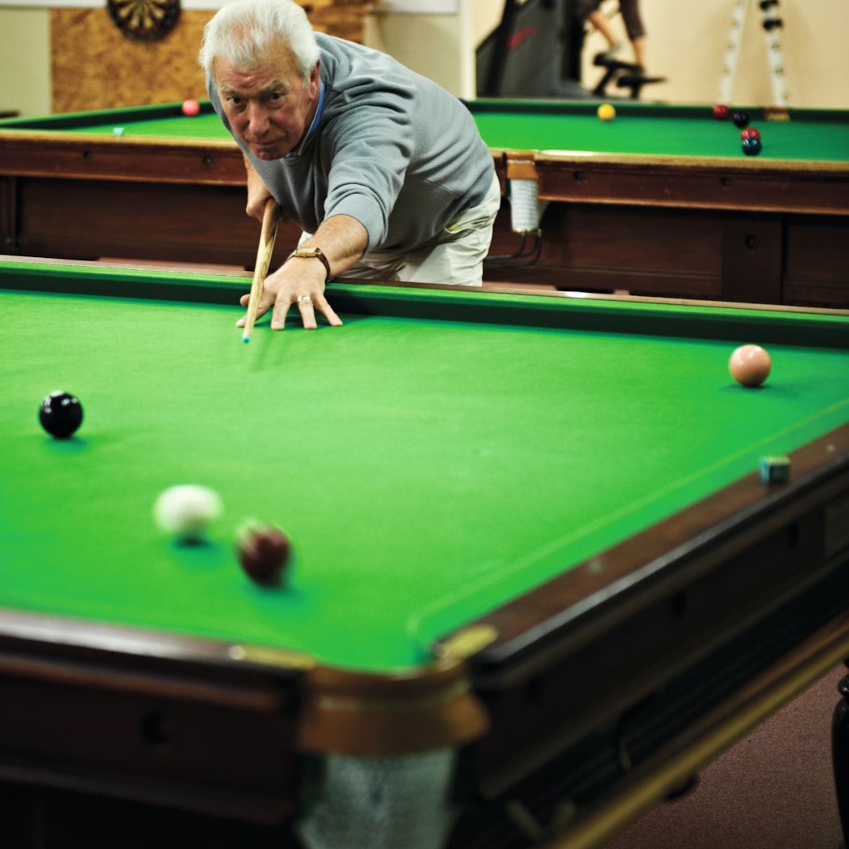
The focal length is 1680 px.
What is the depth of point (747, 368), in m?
2.123
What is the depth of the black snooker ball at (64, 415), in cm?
184.6
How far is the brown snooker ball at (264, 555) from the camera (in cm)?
132.3
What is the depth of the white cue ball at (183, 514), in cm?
145.3
